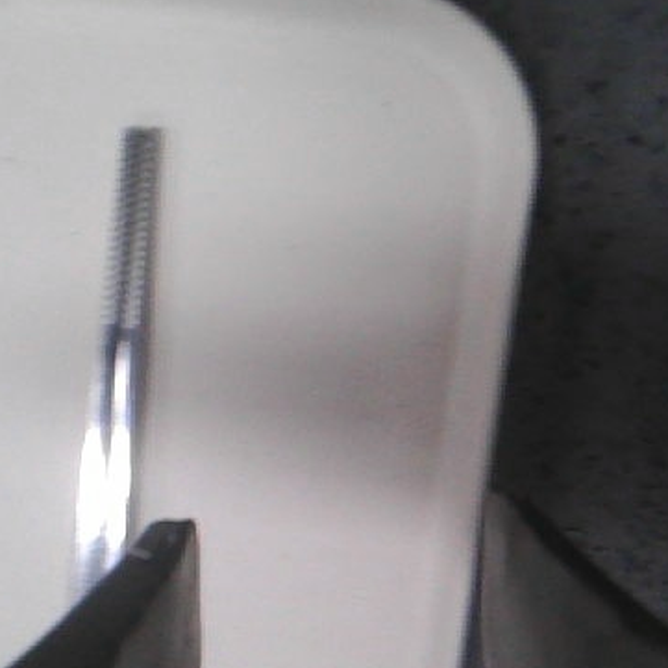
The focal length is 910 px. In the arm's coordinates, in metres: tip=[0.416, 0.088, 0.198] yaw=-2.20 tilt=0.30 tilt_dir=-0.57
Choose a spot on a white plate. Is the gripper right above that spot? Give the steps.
White plate: pixel (343, 119)
Spot straight below the gripper: (356, 459)
Gap right in the image ≈ -0.002 m
Gap up in the image ≈ 0.072 m
Image right, in the arm's axes = (cos(yaw), sin(yaw)) = (cos(-2.20), sin(-2.20)) = (-0.589, -0.808)
Image up, in the arm's axes = (-sin(yaw), cos(yaw)) = (0.808, -0.589)
Move = gap right × image right + gap up × image up = -0.002 × (-0.589, -0.808) + 0.072 × (0.808, -0.589) = (0.059, -0.041) m
Target = tip + move = (0.416, 0.088) + (0.059, -0.041) = (0.475, 0.047) m
Length of the move = √(0.059² + (-0.041)²) = 0.072 m
Lined up (within 0.02 m)? 0.072 ≥ 0.02, so no
